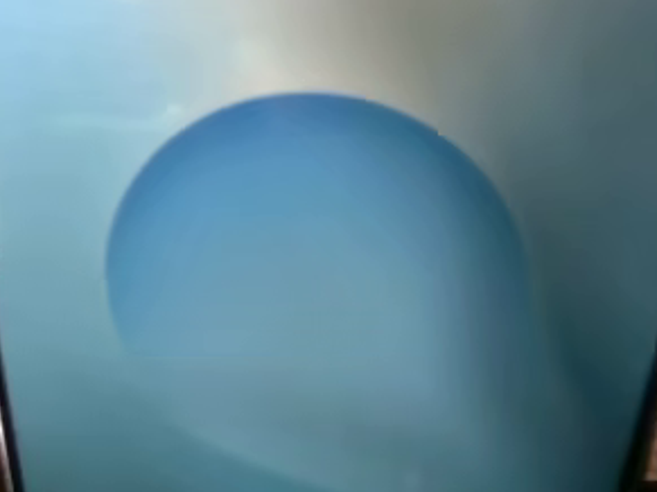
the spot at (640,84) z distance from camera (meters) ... 0.074
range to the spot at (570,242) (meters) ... 0.080
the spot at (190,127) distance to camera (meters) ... 0.072
